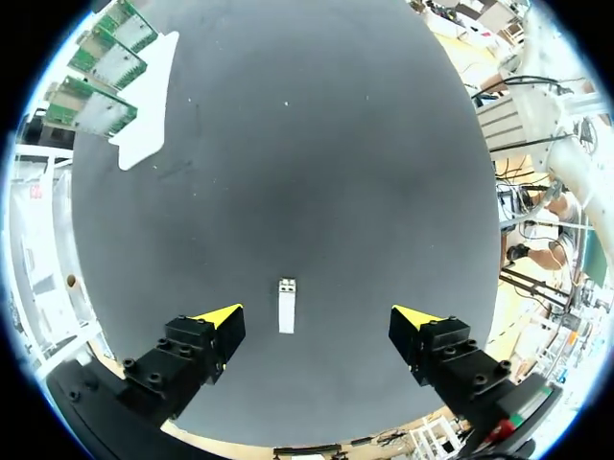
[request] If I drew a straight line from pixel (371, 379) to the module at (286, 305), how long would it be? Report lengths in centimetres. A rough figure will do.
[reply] About 15 cm.
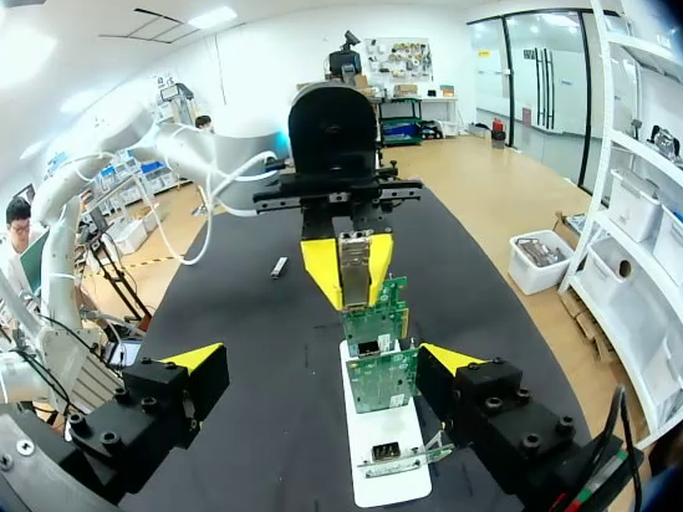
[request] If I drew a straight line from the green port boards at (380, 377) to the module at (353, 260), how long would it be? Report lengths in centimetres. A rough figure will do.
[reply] About 12 cm.
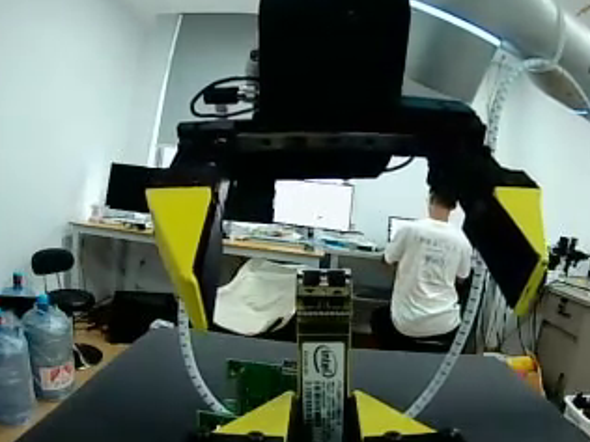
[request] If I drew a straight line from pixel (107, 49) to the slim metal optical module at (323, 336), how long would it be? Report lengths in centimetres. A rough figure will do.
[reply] About 315 cm.
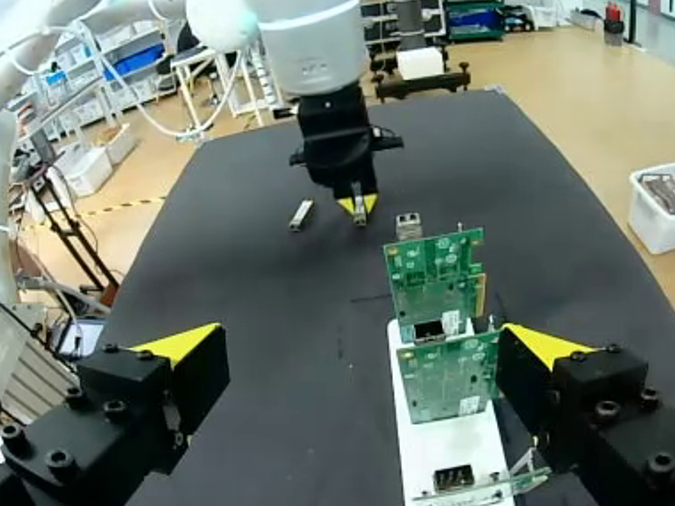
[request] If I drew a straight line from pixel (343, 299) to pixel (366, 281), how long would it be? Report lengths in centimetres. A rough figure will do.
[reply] About 3 cm.
